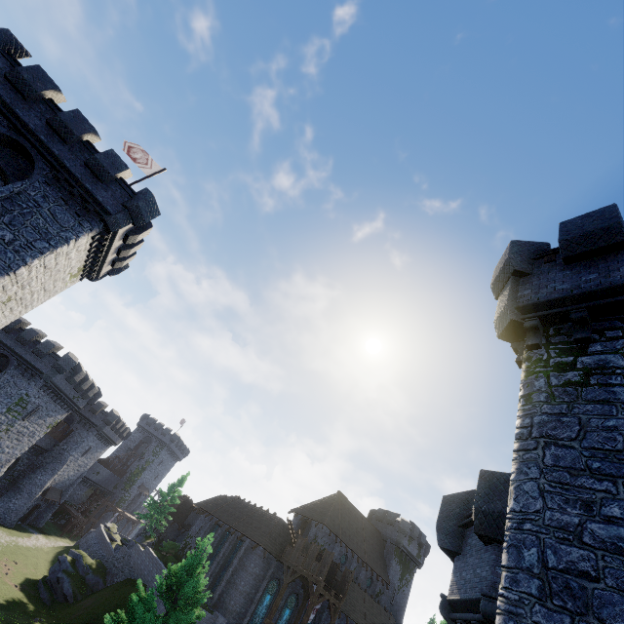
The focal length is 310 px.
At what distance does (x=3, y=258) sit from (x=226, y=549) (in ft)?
111

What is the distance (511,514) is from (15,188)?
76.2 feet

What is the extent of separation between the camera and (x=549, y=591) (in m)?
4.60

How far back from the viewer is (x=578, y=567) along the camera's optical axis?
459 centimetres

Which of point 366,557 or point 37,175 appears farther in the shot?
point 366,557

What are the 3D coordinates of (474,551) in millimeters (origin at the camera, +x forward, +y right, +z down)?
(9672, 5032, 7420)

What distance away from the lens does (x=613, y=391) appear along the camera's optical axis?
20.1 feet

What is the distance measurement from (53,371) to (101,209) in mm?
25726

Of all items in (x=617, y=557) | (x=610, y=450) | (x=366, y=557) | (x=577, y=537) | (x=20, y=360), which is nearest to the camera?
(x=617, y=557)

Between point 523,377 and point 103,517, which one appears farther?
point 103,517

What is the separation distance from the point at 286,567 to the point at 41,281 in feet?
103

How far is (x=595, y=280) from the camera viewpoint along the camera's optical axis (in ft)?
26.0

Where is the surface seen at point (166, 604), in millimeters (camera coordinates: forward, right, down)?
(14141, -6606, 13279)

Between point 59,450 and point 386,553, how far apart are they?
5087 cm

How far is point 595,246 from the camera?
8.44 metres

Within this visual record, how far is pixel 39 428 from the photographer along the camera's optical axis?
37.2 meters

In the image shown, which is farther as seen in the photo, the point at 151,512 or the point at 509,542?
the point at 151,512

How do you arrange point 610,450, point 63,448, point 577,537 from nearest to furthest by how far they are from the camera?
1. point 577,537
2. point 610,450
3. point 63,448

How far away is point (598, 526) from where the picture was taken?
481cm

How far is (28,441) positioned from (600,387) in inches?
2027

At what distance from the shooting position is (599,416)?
19.5 feet

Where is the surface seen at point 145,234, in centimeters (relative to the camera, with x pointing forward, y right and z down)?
(2184, -1164, -543)

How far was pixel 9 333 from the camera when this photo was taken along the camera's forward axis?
34.7 metres
